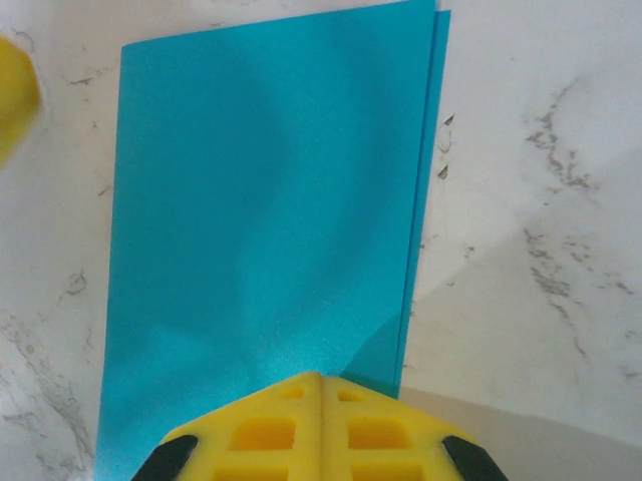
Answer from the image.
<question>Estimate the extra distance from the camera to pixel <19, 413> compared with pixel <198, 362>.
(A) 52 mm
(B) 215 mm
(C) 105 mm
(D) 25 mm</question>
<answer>A</answer>
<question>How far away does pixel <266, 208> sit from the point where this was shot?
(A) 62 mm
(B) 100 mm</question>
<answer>B</answer>
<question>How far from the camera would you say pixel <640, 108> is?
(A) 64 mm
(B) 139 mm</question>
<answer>A</answer>
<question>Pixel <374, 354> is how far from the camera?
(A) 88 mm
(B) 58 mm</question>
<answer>A</answer>
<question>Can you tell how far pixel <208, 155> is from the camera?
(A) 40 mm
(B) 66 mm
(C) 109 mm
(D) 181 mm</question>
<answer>C</answer>
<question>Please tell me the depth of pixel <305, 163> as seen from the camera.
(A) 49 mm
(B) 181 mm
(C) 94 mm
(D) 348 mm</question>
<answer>C</answer>
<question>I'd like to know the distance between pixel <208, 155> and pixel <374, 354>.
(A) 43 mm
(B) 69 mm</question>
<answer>B</answer>
